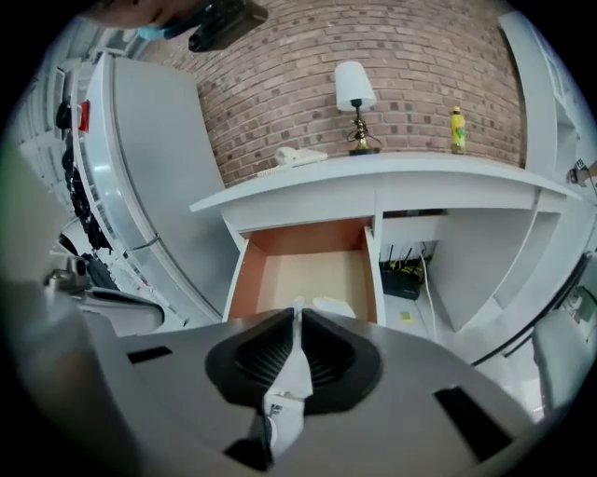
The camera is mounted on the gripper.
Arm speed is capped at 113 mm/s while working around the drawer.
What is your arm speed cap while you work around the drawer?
113 mm/s
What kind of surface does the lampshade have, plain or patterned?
The lampshade is plain white with no obvious pattern.
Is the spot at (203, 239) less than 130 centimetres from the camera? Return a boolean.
True
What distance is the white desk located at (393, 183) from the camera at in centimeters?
18.1
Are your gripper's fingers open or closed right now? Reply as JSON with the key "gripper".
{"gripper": "closed"}
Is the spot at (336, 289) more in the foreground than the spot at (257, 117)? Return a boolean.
True
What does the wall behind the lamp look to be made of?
Brick
